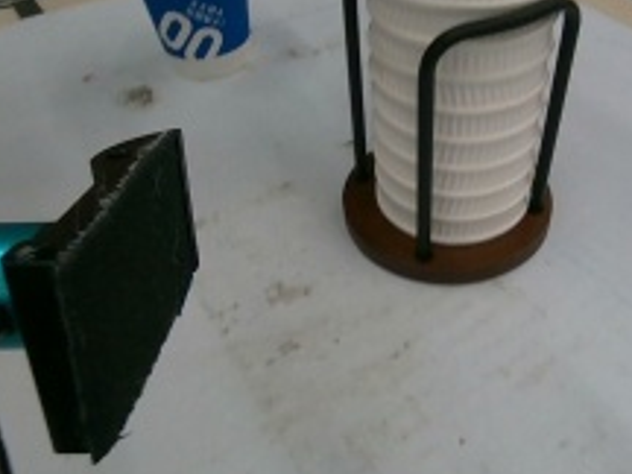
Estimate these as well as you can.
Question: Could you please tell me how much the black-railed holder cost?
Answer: I'm sorry, but I can't tell its price from a photo.

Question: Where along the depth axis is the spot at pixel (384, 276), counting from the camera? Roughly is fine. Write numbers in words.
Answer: three hundred three millimetres

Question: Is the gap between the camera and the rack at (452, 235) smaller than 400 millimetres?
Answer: yep

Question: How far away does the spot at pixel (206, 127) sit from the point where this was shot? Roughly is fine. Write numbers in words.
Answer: four hundred five millimetres

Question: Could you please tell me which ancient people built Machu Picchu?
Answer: The Incas.

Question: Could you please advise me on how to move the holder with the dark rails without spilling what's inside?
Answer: Please keep it upright and lift it gently, supporting it by its round base.

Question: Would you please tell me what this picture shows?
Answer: A dark, flat-faced gripper pad is in view over a stained whitish surface, with a stack of white ribbed cups in a black-railed holder on a round brown base and part of a blue and white cup behind.

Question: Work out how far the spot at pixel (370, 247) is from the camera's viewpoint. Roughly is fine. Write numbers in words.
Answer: three hundred five millimetres

